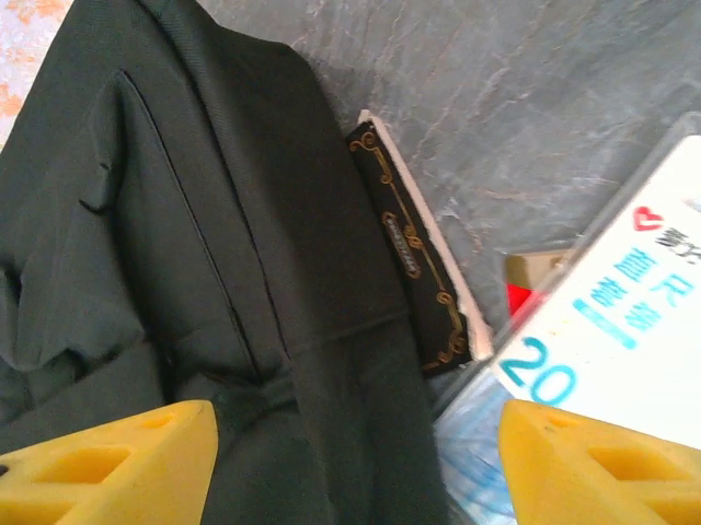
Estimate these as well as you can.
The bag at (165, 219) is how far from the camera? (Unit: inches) 8.2 inches.
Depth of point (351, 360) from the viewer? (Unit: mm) 172 millimetres.
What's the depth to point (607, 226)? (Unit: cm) 17.7 centimetres.
